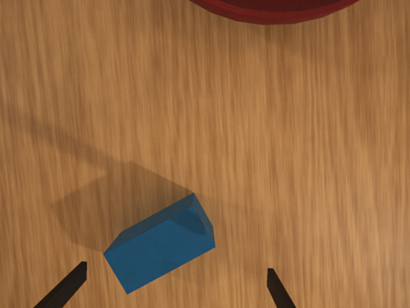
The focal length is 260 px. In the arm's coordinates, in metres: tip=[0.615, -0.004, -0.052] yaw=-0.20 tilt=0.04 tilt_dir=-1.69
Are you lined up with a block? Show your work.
Block: at (160, 243)
Going straight down, the gripper lands at: (181, 250)
Error right in the picture ≈ -0.012 m
Error up in the picture ≈ 0.004 m
Picture right, in the arm's axes = (cos(yaw), sin(yaw)) = (cos(-0.20), sin(-0.20)) = (0.980, -0.199)
Picture up, in the arm's axes = (-sin(yaw), cos(yaw)) = (0.199, 0.980)
Move = error right * picture right + error up * picture up = -0.012 * (0.980, -0.199) + 0.004 * (0.199, 0.980) = (-0.011, 0.006) m
Target = tip + move = (0.615, -0.004) + (-0.011, 0.006) = (0.604, 0.002) m
Length of the move = sqrt((-0.011)^2 + 0.006^2) = 0.013 m
Lined up (within 0.02 m)? 0.013 < 0.02, so yes
